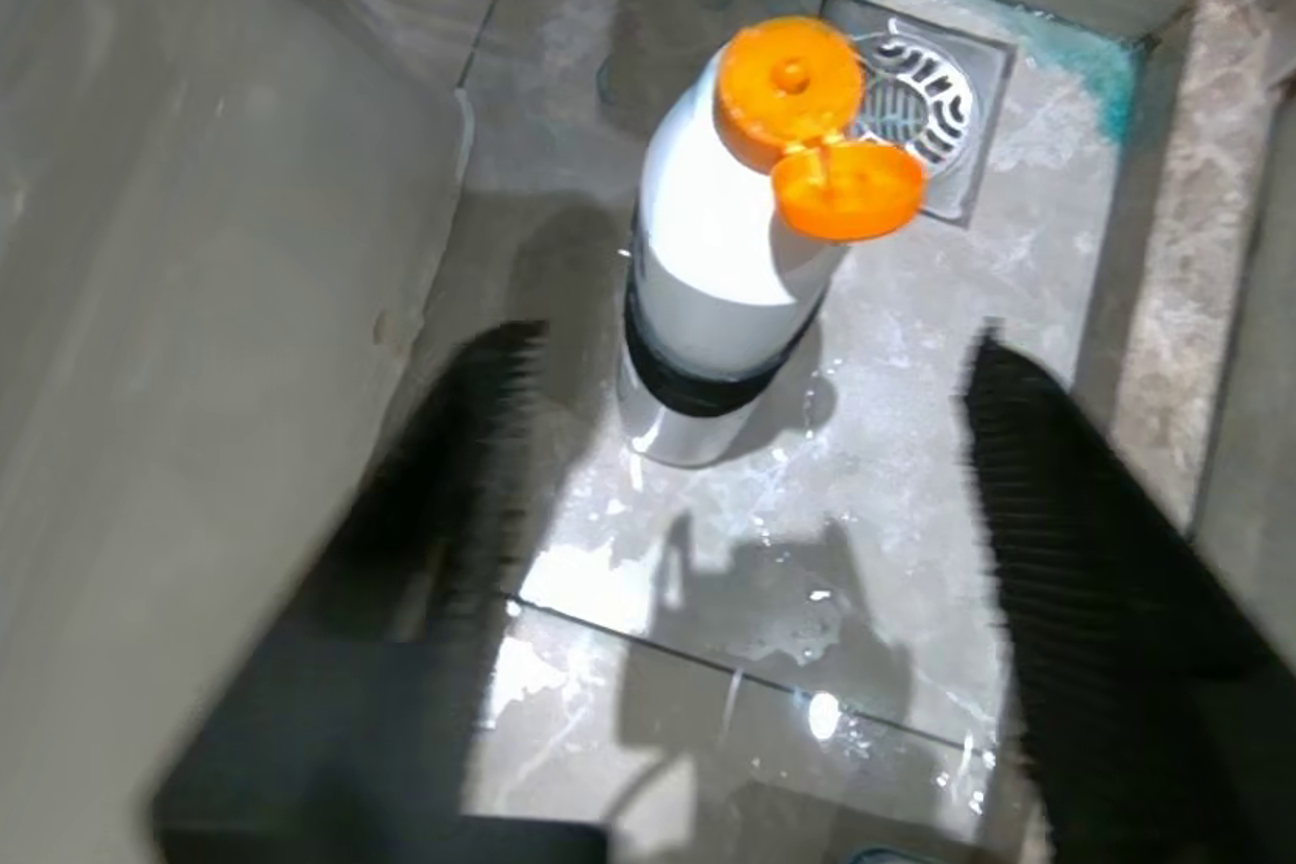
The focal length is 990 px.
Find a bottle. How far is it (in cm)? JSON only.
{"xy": [816, 195], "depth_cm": 19.9}
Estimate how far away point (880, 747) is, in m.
0.45
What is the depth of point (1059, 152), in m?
0.50
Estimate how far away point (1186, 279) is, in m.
0.44
